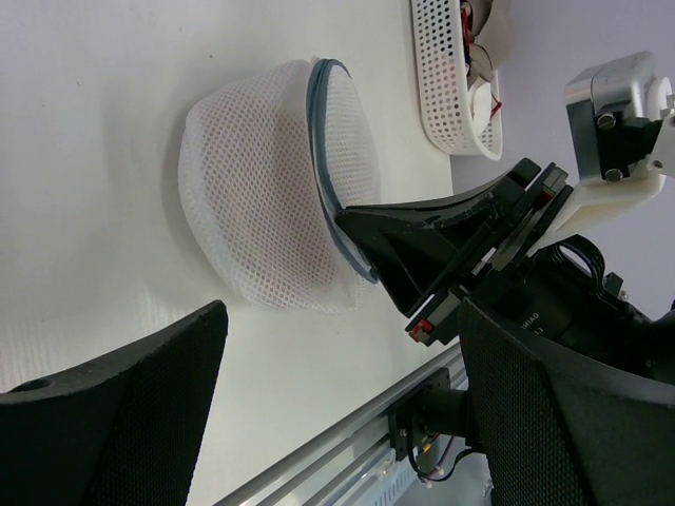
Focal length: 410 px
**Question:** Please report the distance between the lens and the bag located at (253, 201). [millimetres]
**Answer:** 272mm

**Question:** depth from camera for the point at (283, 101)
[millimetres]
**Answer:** 275mm

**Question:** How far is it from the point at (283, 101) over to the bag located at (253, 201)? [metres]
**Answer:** 0.070m

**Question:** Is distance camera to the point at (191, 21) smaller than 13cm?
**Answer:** No

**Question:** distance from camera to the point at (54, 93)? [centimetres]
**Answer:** 23.4cm

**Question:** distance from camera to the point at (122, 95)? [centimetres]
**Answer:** 26.7cm

